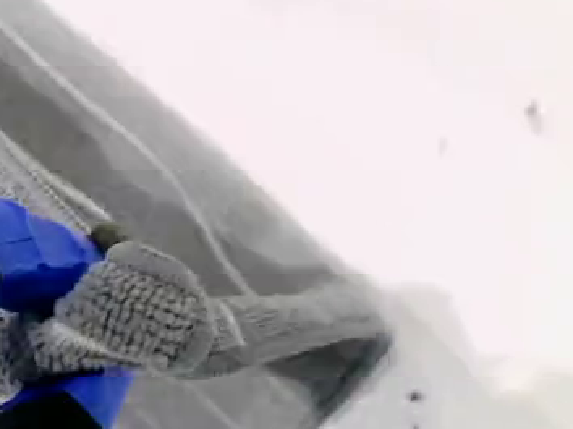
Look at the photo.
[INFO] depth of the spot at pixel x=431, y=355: 21 cm
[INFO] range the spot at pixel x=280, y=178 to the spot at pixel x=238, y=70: 3 cm
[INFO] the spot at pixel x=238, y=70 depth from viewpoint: 21 cm
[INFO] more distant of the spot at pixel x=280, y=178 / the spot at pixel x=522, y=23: the spot at pixel x=280, y=178
